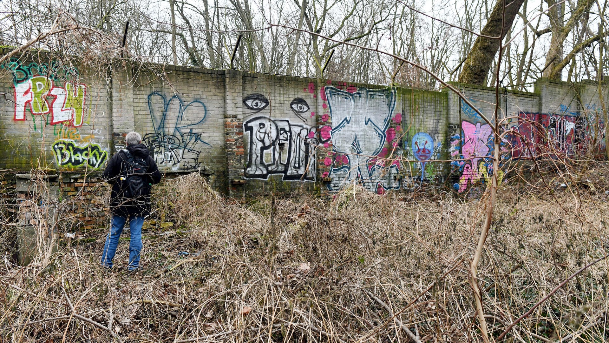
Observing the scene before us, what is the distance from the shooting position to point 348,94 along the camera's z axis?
29.8ft

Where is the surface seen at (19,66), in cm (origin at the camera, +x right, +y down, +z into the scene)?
(-499, -183, 634)

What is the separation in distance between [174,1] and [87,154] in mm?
11764

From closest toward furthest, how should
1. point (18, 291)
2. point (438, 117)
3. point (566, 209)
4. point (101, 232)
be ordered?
point (18, 291) < point (566, 209) < point (101, 232) < point (438, 117)

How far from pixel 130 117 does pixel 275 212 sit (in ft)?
15.5

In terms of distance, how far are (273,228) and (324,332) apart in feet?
4.10

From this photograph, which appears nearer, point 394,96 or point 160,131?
point 160,131

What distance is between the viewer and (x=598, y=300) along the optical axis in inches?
109

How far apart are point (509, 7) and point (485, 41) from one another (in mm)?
1011

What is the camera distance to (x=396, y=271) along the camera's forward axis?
10.5 feet

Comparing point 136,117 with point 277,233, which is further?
point 136,117

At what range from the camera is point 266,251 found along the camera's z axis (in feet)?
11.3

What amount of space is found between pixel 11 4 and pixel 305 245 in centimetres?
348

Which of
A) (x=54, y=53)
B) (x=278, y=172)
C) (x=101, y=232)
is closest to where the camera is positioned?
(x=54, y=53)

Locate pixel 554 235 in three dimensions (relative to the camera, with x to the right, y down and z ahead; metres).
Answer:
(2.74, 0.70, 3.96)

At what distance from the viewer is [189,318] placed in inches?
116

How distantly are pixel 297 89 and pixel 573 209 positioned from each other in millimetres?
5955

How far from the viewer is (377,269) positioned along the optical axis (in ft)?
10.4

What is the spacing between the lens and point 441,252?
3326mm

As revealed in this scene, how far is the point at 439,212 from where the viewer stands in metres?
4.78

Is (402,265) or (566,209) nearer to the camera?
(402,265)

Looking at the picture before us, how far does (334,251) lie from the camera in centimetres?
342

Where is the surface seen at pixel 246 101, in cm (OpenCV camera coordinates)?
(-129, -154, 800)
